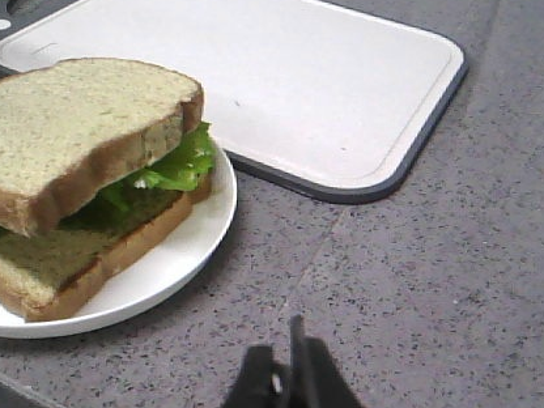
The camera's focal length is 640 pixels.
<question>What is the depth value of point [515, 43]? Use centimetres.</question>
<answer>55.7 centimetres</answer>
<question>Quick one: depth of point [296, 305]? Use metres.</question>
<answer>0.319 metres</answer>
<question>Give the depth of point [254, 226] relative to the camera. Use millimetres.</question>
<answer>358 millimetres</answer>
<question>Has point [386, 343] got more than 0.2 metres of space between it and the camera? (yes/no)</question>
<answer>Yes</answer>
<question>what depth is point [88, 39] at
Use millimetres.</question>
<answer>487 millimetres</answer>
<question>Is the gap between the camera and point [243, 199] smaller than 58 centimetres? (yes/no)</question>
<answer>Yes</answer>
